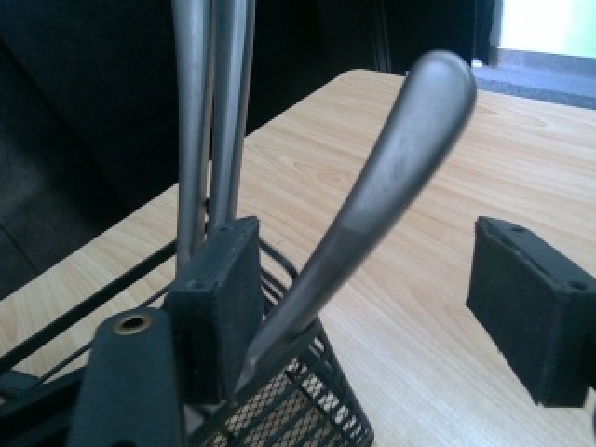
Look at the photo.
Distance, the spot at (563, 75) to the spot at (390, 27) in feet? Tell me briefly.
2.5 ft or so.
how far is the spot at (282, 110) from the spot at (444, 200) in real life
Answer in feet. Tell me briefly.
Estimated: 3.8 ft.
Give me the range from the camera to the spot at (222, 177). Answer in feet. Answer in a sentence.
It's 0.4 ft away.
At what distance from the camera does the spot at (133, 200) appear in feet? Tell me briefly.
Around 4.0 ft.
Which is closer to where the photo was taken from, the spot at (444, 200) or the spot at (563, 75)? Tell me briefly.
Going with the spot at (444, 200).
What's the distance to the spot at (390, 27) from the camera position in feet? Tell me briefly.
About 4.5 ft.
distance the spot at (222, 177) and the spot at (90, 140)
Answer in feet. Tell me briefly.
Around 3.6 ft.
